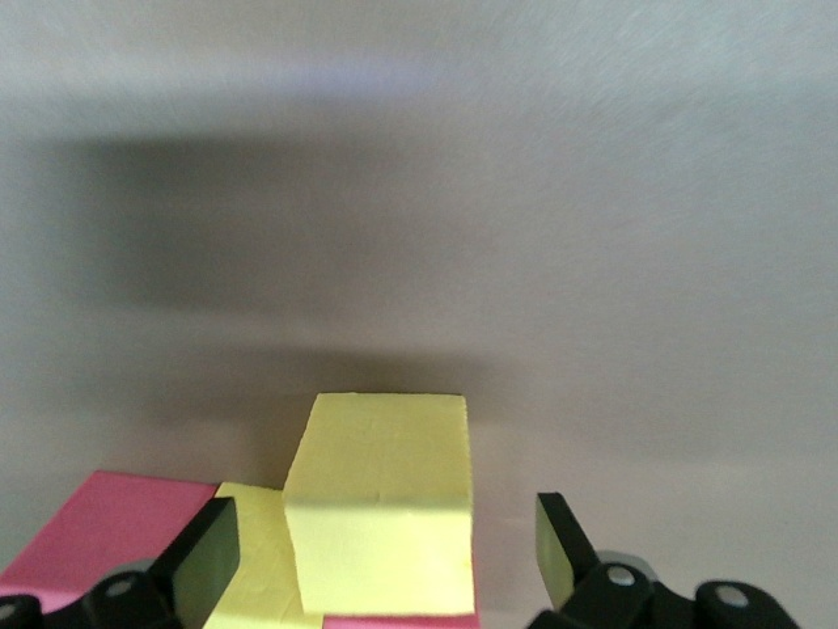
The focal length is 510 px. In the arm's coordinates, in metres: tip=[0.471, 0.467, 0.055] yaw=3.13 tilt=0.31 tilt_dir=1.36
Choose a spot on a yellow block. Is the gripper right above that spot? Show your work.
Yellow block: at (382, 501)
Going straight down, the gripper lands at: (388, 501)
Gap right in the image ≈ -0.001 m
Gap up in the image ≈ 0.004 m
Image right, in the arm's axes = (cos(yaw), sin(yaw)) = (cos(3.13), sin(3.13)) = (-1.000, 0.012)
Image up, in the arm's axes = (-sin(yaw), cos(yaw)) = (-0.012, -1.000)
Move = gap right × image right + gap up × image up = -0.001 × (-1.000, 0.012) + 0.004 × (-0.012, -1.000) = (0.001, -0.004) m
Target = tip + move = (0.471, 0.467) + (0.001, -0.004) = (0.472, 0.463) m
Length of the move = √(0.001² + (-0.004)²) = 0.004 m
Lined up (within 0.02 m)? 0.004 < 0.02, so yes
